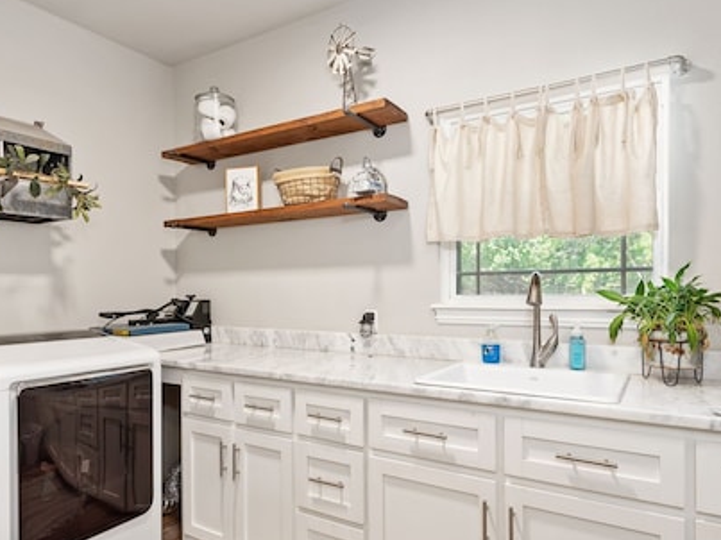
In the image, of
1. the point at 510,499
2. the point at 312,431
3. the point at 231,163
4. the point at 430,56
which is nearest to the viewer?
the point at 510,499

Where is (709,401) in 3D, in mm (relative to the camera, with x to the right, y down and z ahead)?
(988, 376, 1485)

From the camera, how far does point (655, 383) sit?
178cm

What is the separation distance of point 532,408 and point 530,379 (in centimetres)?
54

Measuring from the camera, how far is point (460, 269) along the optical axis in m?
2.44

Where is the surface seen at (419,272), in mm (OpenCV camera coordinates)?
(274, 17, 2451)

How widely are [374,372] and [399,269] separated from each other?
0.65 metres

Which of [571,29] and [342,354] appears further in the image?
[342,354]

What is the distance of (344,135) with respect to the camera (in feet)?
8.83

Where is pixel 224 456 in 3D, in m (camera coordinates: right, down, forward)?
(-0.59, 0.81, 2.20)

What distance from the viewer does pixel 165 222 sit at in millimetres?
3150

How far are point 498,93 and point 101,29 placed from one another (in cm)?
220

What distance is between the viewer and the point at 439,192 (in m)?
2.34

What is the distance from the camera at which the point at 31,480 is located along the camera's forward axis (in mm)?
1793

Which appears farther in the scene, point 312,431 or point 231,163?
point 231,163

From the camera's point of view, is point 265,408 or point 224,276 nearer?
point 265,408

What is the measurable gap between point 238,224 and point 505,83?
1577 mm

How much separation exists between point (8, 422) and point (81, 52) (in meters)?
2.09

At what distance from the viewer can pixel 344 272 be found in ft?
8.71

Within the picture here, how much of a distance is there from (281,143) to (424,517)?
198 centimetres

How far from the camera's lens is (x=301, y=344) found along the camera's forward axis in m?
2.76

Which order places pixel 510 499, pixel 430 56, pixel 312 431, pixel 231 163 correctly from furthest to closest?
1. pixel 231 163
2. pixel 430 56
3. pixel 312 431
4. pixel 510 499

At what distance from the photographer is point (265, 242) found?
2946 millimetres
